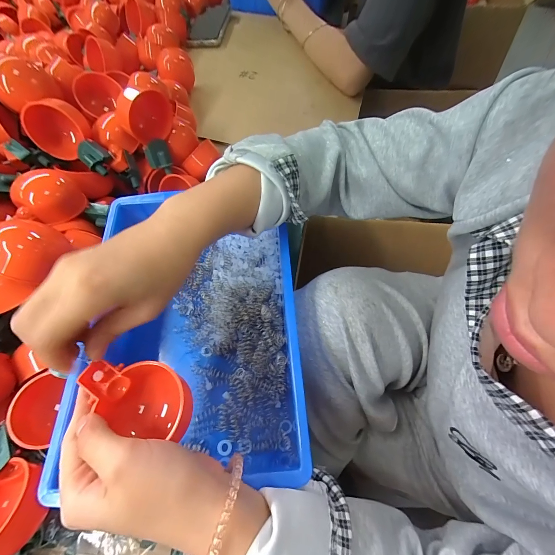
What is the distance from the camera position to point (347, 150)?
277mm

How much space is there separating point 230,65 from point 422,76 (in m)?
0.456

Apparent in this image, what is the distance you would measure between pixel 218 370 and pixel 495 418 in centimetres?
25.7

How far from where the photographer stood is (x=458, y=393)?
0.785ft

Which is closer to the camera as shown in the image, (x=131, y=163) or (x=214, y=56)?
(x=131, y=163)

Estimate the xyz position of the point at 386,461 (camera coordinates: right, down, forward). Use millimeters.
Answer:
(169, 284, 413)

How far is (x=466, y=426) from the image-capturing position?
0.726ft

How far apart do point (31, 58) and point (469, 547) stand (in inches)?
34.82

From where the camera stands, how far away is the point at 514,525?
18.4 cm

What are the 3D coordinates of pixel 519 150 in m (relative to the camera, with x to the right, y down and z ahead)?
(0.172, -0.090, 0.190)

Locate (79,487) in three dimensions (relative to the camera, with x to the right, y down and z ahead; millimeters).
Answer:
(-112, 119, 151)

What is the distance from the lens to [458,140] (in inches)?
8.30

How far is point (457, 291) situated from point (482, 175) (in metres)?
0.111

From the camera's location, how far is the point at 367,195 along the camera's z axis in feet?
0.934

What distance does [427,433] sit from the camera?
1.267ft

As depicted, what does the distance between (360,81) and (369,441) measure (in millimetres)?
631

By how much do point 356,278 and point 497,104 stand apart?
179 millimetres

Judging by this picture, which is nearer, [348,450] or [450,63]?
[348,450]

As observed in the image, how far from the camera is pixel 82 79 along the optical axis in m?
0.369

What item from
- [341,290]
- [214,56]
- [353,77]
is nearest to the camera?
[341,290]

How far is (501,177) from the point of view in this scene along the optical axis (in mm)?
197

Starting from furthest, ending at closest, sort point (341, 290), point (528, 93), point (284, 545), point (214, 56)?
point (214, 56)
point (341, 290)
point (528, 93)
point (284, 545)
